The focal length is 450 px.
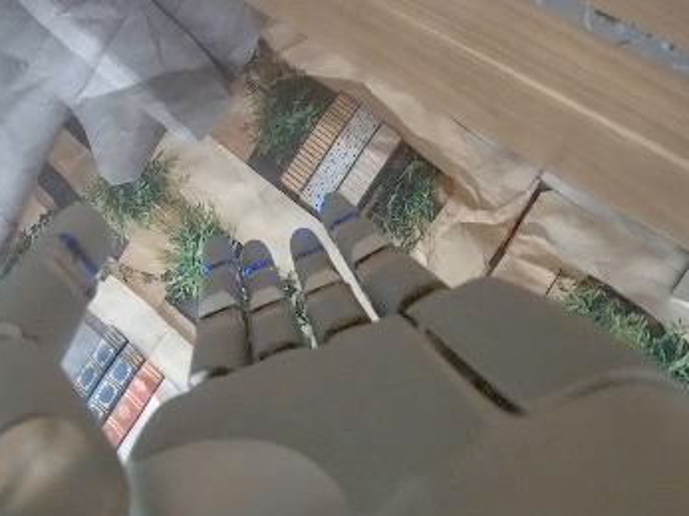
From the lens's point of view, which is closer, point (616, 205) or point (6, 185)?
point (616, 205)

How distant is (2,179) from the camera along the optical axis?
0.55 meters

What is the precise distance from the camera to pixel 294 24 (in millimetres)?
488

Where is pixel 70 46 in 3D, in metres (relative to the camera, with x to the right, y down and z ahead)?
(-0.362, -0.258, 0.525)

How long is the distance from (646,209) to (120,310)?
0.56m

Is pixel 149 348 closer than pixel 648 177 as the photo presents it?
No

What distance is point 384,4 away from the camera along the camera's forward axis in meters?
0.34

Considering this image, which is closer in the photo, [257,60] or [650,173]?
[650,173]

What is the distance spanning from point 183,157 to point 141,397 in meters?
0.28

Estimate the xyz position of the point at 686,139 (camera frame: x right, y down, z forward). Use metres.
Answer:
(0.203, -0.067, 0.312)

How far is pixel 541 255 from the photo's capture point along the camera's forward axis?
504 millimetres

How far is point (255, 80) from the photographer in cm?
50.1

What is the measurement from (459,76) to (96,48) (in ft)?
1.50

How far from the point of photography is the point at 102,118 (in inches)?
21.19

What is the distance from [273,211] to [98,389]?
30.8 centimetres

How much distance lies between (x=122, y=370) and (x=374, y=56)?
0.44 meters

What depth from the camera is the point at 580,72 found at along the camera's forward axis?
0.974 feet

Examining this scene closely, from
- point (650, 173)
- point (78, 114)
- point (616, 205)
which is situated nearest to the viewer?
point (650, 173)

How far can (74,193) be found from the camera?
0.52m

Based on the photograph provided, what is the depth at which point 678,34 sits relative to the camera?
229 mm

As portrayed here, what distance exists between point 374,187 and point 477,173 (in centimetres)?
11.0

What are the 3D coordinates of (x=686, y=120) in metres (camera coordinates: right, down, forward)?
(0.190, -0.073, 0.291)

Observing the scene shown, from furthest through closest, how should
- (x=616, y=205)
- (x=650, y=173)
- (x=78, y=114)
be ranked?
(x=78, y=114) > (x=616, y=205) > (x=650, y=173)
